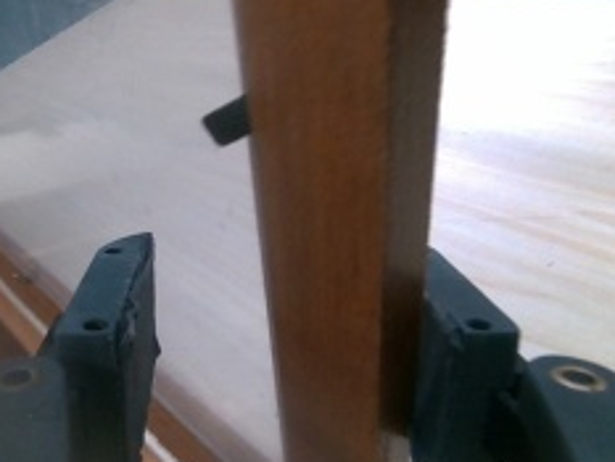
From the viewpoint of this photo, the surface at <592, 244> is 24.5 centimeters away.
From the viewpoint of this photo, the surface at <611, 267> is 23.5 centimeters away.
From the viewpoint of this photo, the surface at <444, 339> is 7.5 centimeters away.
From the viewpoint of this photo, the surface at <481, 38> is 37.6 centimeters away.
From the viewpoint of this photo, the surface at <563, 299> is 22.8 centimeters away.
